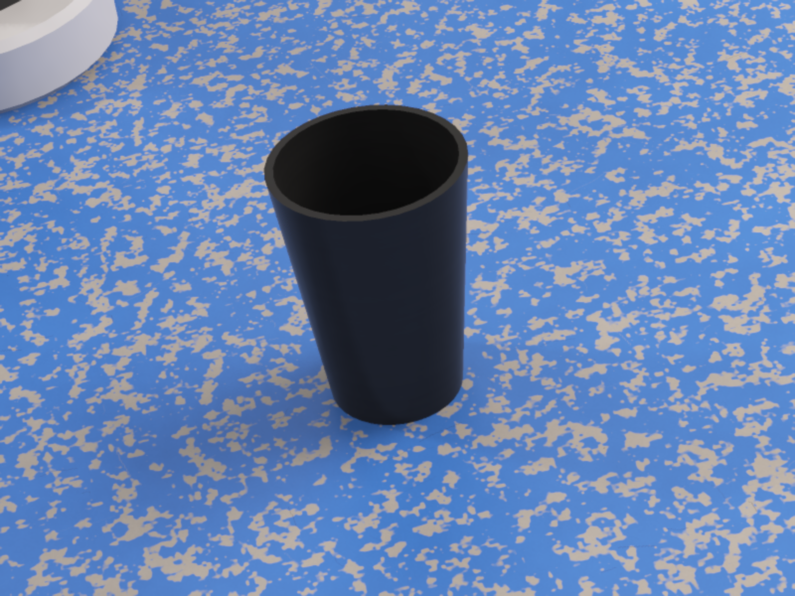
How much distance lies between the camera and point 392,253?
65.9 cm

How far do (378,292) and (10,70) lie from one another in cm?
29.3

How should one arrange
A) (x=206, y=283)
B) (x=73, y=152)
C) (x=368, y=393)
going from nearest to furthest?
(x=368, y=393), (x=206, y=283), (x=73, y=152)

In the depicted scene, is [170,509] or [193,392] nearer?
[170,509]

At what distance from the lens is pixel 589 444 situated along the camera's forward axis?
2.282 feet

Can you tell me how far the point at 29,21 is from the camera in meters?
0.899

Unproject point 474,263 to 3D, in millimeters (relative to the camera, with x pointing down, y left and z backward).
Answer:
(-13, -29, -783)

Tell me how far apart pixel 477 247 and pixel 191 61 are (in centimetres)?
20.3

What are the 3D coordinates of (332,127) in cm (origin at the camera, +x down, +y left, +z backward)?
(-5.8, 2.2, -70.0)

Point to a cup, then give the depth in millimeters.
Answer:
[381, 262], 661 millimeters

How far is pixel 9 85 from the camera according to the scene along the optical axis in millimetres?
897

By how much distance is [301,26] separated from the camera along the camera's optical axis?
3.083ft

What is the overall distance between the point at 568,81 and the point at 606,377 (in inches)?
7.76

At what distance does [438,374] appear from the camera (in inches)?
27.78

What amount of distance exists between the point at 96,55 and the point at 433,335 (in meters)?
0.304

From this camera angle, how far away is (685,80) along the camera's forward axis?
2.848 ft

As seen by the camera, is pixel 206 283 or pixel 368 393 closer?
pixel 368 393

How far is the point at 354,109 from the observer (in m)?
0.700
